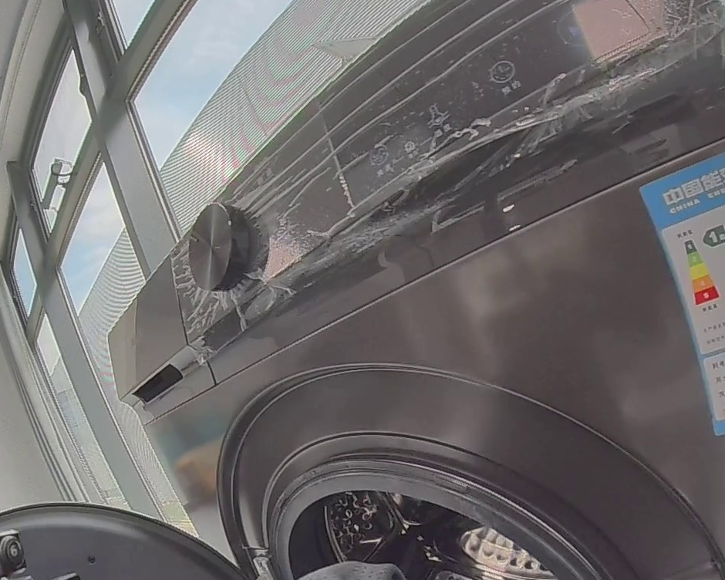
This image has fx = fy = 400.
Input: Check whether the surface at (196, 191) lies at a greater depth than the surface at (661, 278).
Output: Yes
Input: In this picture, how far from the camera is the surface at (211, 99)?
Output: Maybe 1279 millimeters.
Input: Which one is more distant from the lens: the surface at (399, 146) or the surface at (669, 380)?
Output: The surface at (399, 146), it's more distant.
Input: Estimate depth: the surface at (503, 28).
Output: Looks like 159 millimeters.
Input: What depth does the camera see the surface at (217, 216) at?
Output: It's 259 millimeters away.
Input: Could you tell me how far apart the surface at (661, 278) and the surface at (217, 216) really are?
Output: ~248 millimeters
Input: How much is the distance from the surface at (196, 191) to the surface at (503, 28)?
Output: Looks like 1401 millimeters.
